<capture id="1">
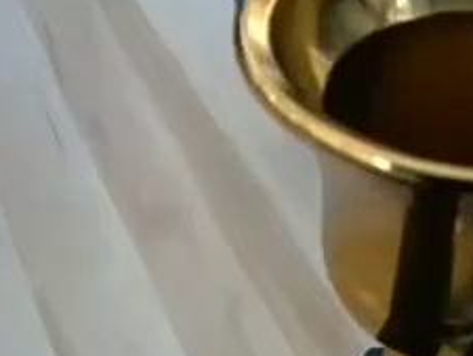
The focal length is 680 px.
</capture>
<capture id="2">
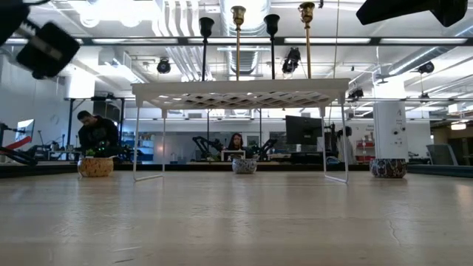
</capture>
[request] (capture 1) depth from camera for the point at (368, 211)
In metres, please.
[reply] 0.066 m.
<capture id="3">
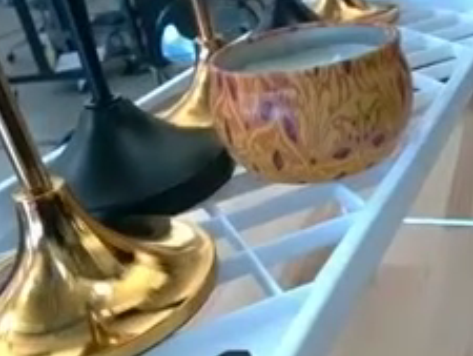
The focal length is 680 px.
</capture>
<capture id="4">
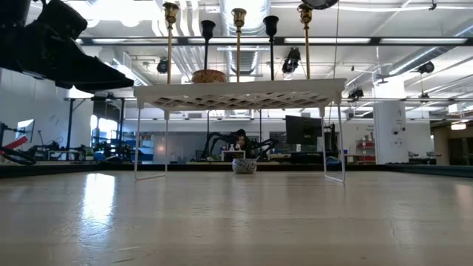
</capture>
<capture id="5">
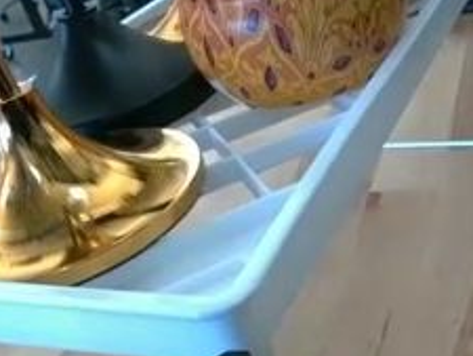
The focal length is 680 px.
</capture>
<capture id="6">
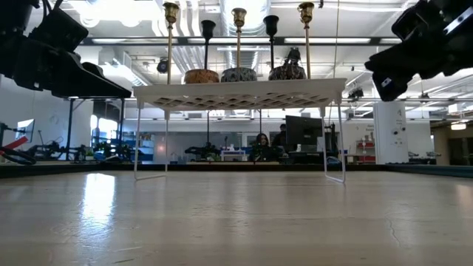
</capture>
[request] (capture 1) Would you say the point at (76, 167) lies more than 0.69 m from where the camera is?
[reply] No.
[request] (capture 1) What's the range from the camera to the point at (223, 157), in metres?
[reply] 0.370 m.
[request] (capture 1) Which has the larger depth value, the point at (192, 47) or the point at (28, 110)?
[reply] The point at (192, 47).
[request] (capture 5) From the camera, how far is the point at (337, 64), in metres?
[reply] 0.184 m.
